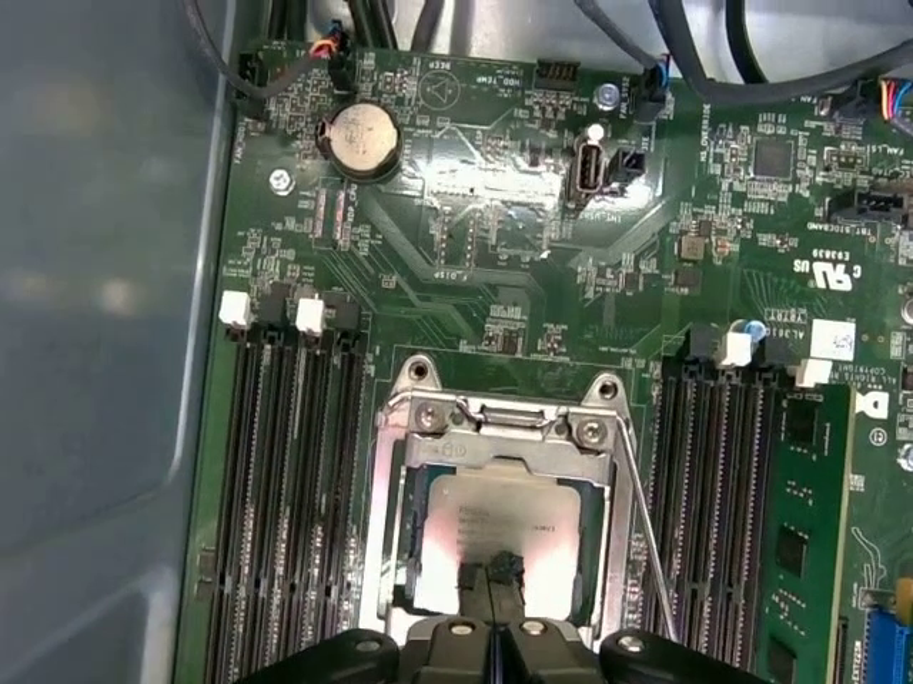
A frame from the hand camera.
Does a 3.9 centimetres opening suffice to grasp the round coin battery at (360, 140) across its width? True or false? true
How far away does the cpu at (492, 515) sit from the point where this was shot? 160 millimetres
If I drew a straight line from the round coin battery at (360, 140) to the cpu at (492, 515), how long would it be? 115 millimetres
